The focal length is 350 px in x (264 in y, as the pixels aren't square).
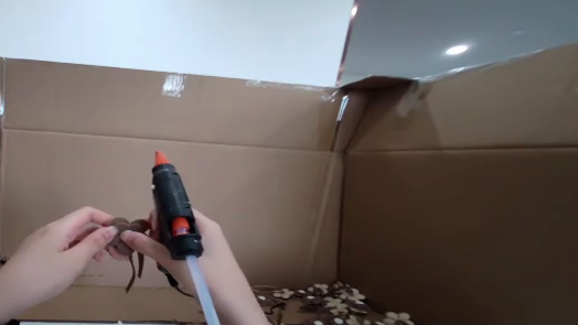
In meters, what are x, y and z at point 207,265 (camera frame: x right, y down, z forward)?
(-0.050, 0.097, 0.245)

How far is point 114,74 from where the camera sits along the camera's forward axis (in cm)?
64.8

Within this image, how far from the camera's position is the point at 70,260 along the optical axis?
0.655 feet

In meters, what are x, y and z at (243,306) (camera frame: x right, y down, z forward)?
(-0.024, 0.131, 0.241)

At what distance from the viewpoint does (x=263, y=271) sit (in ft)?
2.842

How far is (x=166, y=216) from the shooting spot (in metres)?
0.240

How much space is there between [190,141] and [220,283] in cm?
55.9

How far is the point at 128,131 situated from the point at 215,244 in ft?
1.691

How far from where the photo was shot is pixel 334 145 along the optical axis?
2.996 ft

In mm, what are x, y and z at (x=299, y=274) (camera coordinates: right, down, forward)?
(35, 354, 906)

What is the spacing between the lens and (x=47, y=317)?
0.448 meters

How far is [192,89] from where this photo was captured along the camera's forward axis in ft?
2.429

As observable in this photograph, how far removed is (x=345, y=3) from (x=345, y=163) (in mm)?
1885

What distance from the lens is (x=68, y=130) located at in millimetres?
609

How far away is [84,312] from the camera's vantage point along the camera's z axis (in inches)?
19.15
